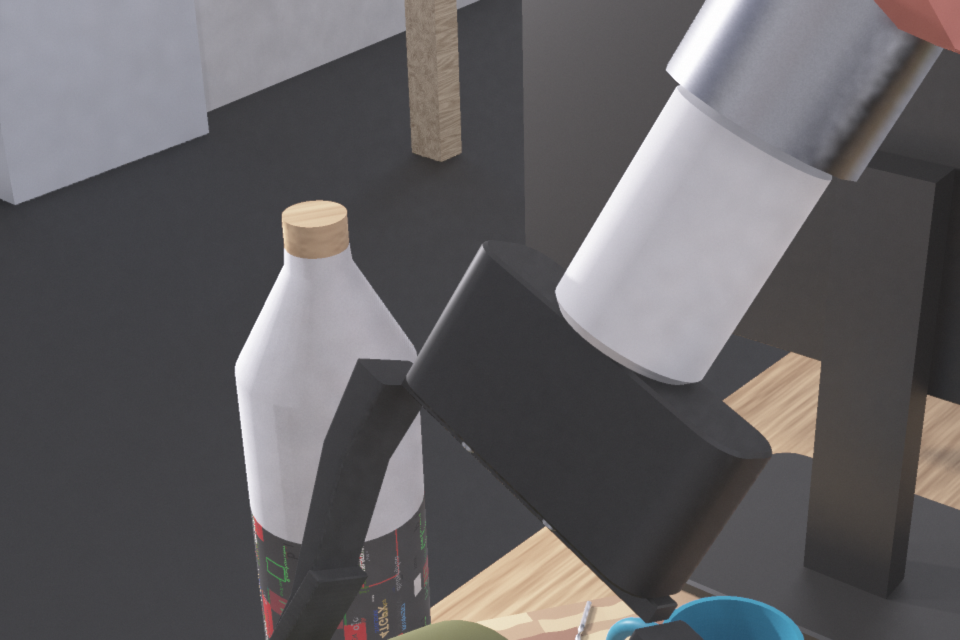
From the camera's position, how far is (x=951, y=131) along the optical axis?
825mm

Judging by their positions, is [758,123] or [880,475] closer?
[758,123]

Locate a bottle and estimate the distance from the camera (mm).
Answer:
[297,417], 725 mm

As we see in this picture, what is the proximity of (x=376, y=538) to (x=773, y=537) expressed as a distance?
0.34 meters

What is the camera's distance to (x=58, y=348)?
3103 millimetres

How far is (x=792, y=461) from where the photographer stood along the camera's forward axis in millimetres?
1074

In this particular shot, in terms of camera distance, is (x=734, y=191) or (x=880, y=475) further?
(x=880, y=475)

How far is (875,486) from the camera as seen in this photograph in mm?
912

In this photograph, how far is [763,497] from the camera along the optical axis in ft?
3.40

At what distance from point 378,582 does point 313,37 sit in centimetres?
389.9

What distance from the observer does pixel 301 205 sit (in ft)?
2.40

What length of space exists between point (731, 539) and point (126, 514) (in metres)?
1.77

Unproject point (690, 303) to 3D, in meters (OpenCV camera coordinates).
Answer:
(0.053, -0.004, 0.394)

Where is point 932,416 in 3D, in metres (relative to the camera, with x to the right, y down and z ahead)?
(0.329, 0.070, 1.141)

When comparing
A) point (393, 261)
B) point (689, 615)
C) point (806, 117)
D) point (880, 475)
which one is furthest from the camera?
point (393, 261)

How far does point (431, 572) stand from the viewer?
2.43 m

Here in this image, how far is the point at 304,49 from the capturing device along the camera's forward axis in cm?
451.5

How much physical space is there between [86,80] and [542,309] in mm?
3542
